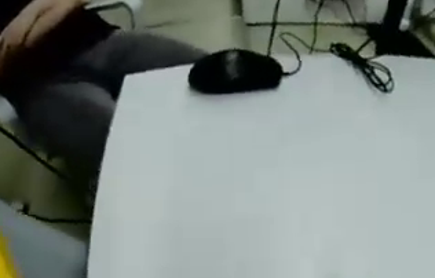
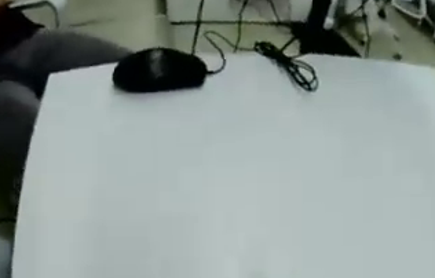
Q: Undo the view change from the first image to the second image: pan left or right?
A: Left
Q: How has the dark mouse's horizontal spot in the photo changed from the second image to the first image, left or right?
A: Right
